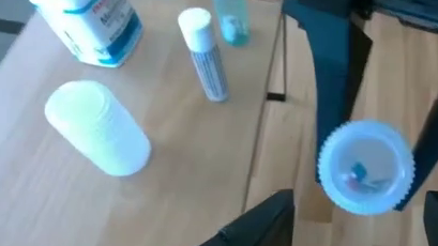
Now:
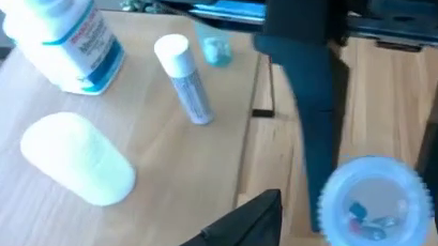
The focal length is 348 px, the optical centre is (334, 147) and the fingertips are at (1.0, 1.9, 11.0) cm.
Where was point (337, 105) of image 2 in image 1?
[354, 73]
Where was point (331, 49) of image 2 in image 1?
[353, 23]
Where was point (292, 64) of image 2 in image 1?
[316, 31]
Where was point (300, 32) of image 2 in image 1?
[327, 3]
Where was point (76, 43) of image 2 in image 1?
[97, 13]
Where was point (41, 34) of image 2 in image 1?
[63, 2]
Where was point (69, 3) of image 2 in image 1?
out of view
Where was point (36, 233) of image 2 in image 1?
[54, 199]
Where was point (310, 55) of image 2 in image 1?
[333, 24]
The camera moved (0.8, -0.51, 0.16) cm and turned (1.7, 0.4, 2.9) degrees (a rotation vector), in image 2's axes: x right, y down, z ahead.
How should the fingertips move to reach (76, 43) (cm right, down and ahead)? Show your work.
Match in image 1: (97, 13)
Lens distortion: small
Without the rotation = (97, 13) rotated by (-1.7, -0.4, -2.9) degrees = (90, 36)
Disparity in x = 90 - 76 = 14 px
Pixels from centre = 90 - 334 = -244 px
Depth = (focal length * move right - pixels from centre * move ahead) / disparity = (348 * 0.8 - (-244) * 0.16) / 14 = (278.4 - (-39.04)) / 14 = 317.44 / 14 = 22.7 cm
Right of the camera ≈ -17.1 cm
Down from the camera ≈ -6.9 cm
From the fingertips = (right, down, depth) - fingertips = (-17.1, -6.9, 22.7) - (1.0, 1.9, 11.0) = (-18.1, -8.8, 11.7) cm
Between the fingers? no
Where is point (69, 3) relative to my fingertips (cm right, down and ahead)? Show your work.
Match in image 1: out of view, so can't triangulate
Estimated depth ≈ 21.8 cm
Right of the camera ≈ -16.9 cm
Down from the camera ≈ -9.2 cm
From the fingertips = (right, down, depth) - fingertips = (-16.9, -9.2, 21.8) - (1.0, 1.9, 11.0) = (-17.9, -11.1, 10.8) cm
Between the fingers? no
